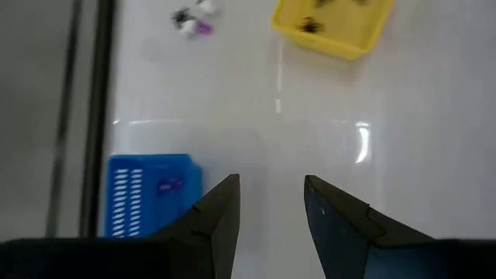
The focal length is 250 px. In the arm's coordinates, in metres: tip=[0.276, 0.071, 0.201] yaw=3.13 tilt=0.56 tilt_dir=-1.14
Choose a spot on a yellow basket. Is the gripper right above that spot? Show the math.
Yellow basket: pixel (352, 19)
Spot straight below the gripper: (303, 182)
Offset right in the image ≈ 0.067 m
Offset up in the image ≈ 0.198 m
Image right, in the arm's axes = (cos(yaw), sin(yaw)) = (cos(3.13), sin(3.13)) = (-1.000, 0.012)
Image up, in the arm's axes = (-sin(yaw), cos(yaw)) = (-0.012, -1.000)
Move = offset right · image right + offset up · image up = 0.067 · (-1.000, 0.012) + 0.198 · (-0.012, -1.000) = (-0.069, -0.197) m
New position = tip + move = (0.276, 0.071) + (-0.069, -0.197) = (0.207, -0.126) m
Length of the move = √((-0.069)² + (-0.197)²) = 0.209 m
Lined up (within 0.02 m)? 0.209 ≥ 0.02, so no
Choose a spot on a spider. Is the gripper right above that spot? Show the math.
Spider: pixel (312, 26)
Spot straight below the gripper: (303, 182)
Offset right in the image ≈ 0.019 m
Offset up in the image ≈ 0.195 m
Image right, in the arm's axes = (cos(yaw), sin(yaw)) = (cos(3.13), sin(3.13)) = (-1.000, 0.012)
Image up, in the arm's axes = (-sin(yaw), cos(yaw)) = (-0.012, -1.000)
Move = offset right · image right + offset up · image up = 0.019 · (-1.000, 0.012) + 0.195 · (-0.012, -1.000) = (-0.021, -0.195) m
New position = tip + move = (0.276, 0.071) + (-0.021, -0.195) = (0.255, -0.124) m
Length of the move = √((-0.021)² + (-0.195)²) = 0.196 m
Lined up (within 0.02 m)? 0.196 ≥ 0.02, so no
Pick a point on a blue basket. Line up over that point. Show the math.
Blue basket: pixel (153, 181)
Spot straight below the gripper: (303, 182)
Offset right in the image ≈ -0.203 m
Offset up in the image ≈ 0.001 m
Image right, in the arm's axes = (cos(yaw), sin(yaw)) = (cos(3.13), sin(3.13)) = (-1.000, 0.012)
Image up, in the arm's axes = (-sin(yaw), cos(yaw)) = (-0.012, -1.000)
Move = offset right · image right + offset up · image up = -0.203 · (-1.000, 0.012) + 0.001 · (-0.012, -1.000) = (0.203, -0.003) m
New position = tip + move = (0.276, 0.071) + (0.203, -0.003) = (0.479, 0.068) m
Length of the move = √(0.203² + (-0.003)²) = 0.203 m
Lined up before moving (within 0.02 m)? 0.203 ≥ 0.02, so no
